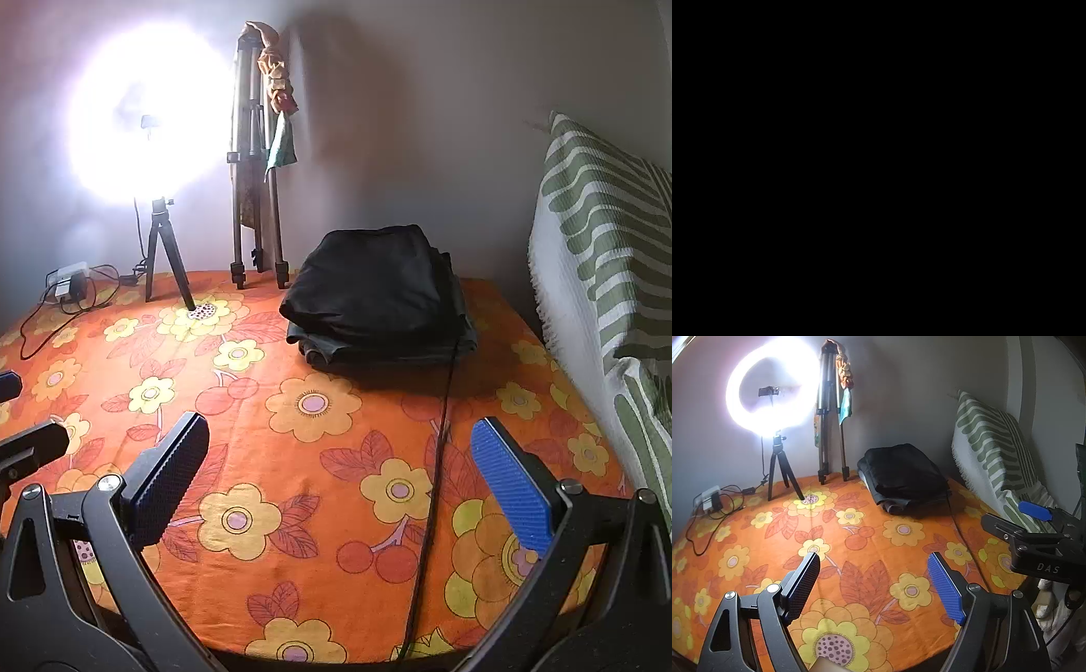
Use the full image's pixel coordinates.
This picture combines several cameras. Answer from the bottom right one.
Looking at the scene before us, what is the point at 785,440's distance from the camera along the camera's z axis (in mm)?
506

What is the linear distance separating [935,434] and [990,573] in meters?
0.642

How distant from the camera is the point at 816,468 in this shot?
61.5cm

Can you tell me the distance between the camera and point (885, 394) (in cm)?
54.6

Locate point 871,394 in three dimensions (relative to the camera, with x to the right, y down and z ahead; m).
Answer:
(-0.025, -0.415, 0.531)

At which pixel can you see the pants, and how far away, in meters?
[904,477], 0.443 meters

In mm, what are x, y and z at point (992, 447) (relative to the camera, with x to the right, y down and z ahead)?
(472, -237, 538)

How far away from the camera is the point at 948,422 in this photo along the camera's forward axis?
2.259 ft

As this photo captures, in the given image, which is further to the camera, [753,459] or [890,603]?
[753,459]

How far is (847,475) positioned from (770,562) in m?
0.399

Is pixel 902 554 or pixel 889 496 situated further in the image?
pixel 889 496

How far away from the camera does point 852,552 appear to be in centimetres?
32.6

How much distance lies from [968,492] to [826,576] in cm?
58.3

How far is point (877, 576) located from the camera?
0.921ft

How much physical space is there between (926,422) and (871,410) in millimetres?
259

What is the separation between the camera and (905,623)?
0.206m

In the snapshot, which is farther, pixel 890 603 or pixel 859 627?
pixel 890 603

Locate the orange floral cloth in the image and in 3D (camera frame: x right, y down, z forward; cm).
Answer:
(850, 546), at (-6.0, 8.9, 33.8)

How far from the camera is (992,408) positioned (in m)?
0.630
